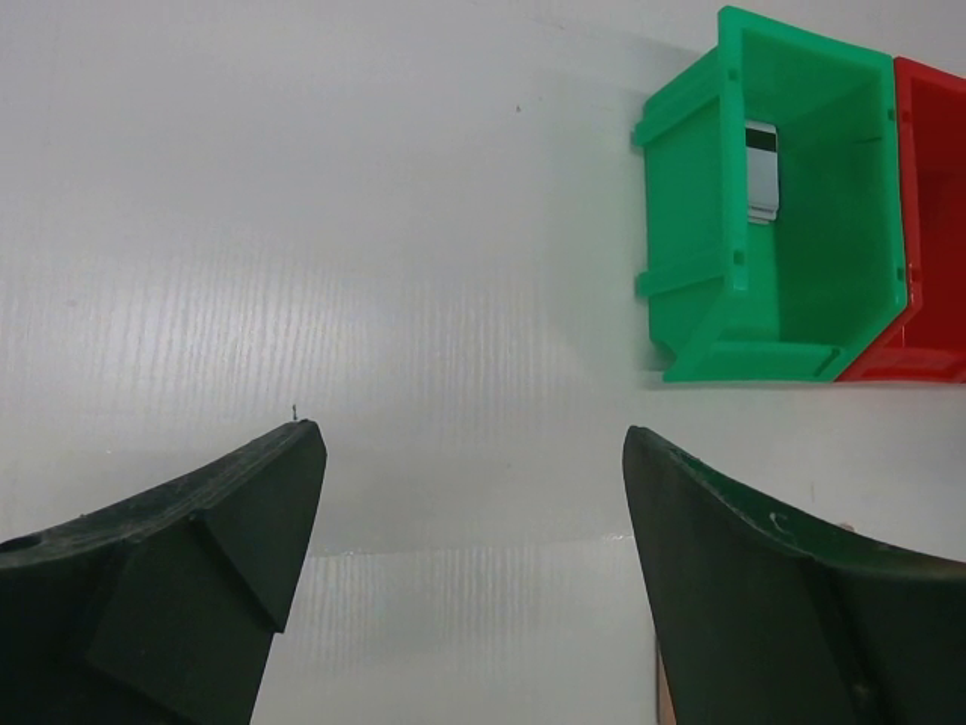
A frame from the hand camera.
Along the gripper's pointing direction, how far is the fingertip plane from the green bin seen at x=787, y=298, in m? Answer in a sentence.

The approach-axis offset between the TCP and the green bin seen at x=787, y=298 is 0.188 metres.

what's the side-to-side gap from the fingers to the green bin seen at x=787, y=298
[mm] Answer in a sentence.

Lining my fingers up with the green bin seen at x=787, y=298 takes a sideways move of 189 millimetres right.

